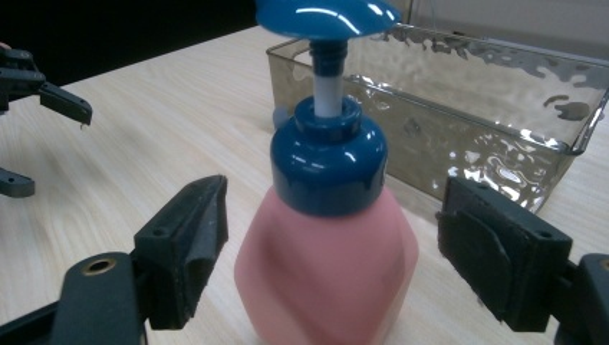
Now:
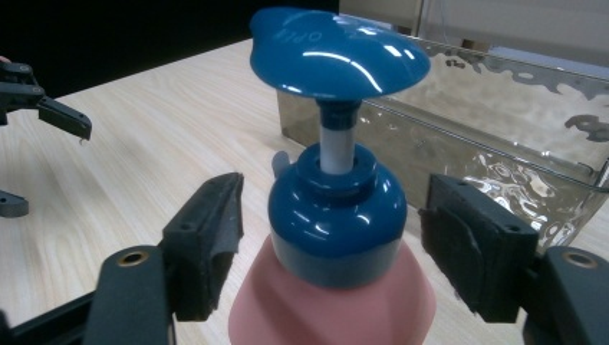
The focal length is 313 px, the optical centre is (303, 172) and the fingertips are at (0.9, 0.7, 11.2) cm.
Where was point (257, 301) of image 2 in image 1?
[259, 248]
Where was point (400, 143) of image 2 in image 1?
[390, 122]
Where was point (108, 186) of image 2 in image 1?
[110, 169]
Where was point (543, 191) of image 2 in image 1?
[518, 158]
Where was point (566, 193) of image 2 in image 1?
[539, 157]
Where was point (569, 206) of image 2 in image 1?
[542, 169]
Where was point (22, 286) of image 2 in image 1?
[33, 260]
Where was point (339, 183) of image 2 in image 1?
[330, 123]
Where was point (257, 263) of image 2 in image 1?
[259, 215]
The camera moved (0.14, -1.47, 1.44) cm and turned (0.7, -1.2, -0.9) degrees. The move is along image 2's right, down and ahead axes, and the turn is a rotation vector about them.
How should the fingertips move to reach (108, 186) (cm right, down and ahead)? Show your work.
In image 1: (110, 169)
Lens distortion: small
With the camera's turn undone = (110, 169) rotated by (-0.7, 1.2, 0.9) degrees = (119, 170)
Disparity in y = 170 - 186 = -16 px
Pixels from centre = 170 - 172 = -2 px
Depth = (focal length * move down - pixels from centre * move ahead) / disparity = (313 * (-1.47) - (-2) * 1.44) / (-16) = (-460.11 - (-2.88)) / (-16) = -457.23 / (-16) = 28.6 cm
Right of the camera ≈ -18.0 cm
Down from the camera ≈ 1.3 cm
Offset = (right, down, depth) - fingertips = (-18.0, 1.3, 28.6) - (0.9, 0.7, 11.2) = (-18.9, 0.6, 17.4) cm
Between the fingers? no
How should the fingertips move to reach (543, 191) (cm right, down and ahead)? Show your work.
In image 1: (518, 158)
Lens distortion: small
With the camera's turn undone = (518, 158) rotated by (-0.7, 1.2, 0.9) degrees = (528, 165)
Disparity in y = 165 - 191 = -26 px
Pixels from centre = 165 - 172 = -7 px
Depth = (focal length * move down - pixels from centre * move ahead) / disparity = (313 * (-1.47) - (-7) * 1.44) / (-26) = (-460.11 - (-10.08)) / (-26) = -450.03 / (-26) = 17.3 cm
Right of the camera = (x - centre x) * depth / focal length = (543 - 303) * 17.3 / 313 = 13.3 cm
Down from the camera = (y - centre y) * depth / focal length = (191 - 172) * 17.3 / 313 = 1.1 cm
Offset = (right, down, depth) - fingertips = (13.3, 1.1, 17.3) - (0.9, 0.7, 11.2) = (12.4, 0.4, 6.1) cm
Between the fingers? no
